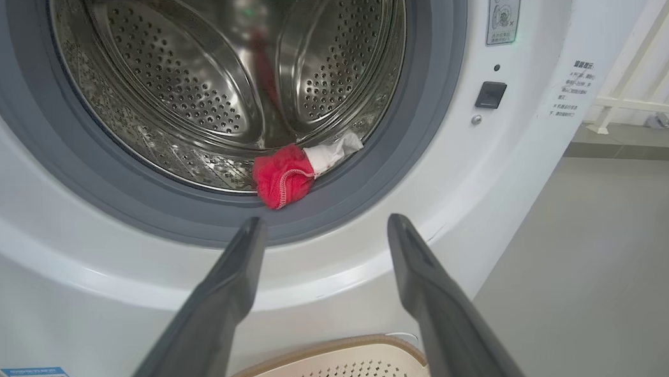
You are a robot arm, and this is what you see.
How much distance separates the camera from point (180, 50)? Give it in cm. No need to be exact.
53 cm.

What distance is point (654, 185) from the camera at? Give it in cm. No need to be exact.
125 cm.

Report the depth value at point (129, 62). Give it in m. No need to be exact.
0.53 m.

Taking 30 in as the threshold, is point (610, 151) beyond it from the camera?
Yes.

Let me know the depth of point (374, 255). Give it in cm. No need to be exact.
35 cm.

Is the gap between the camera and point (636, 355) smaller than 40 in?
Yes.

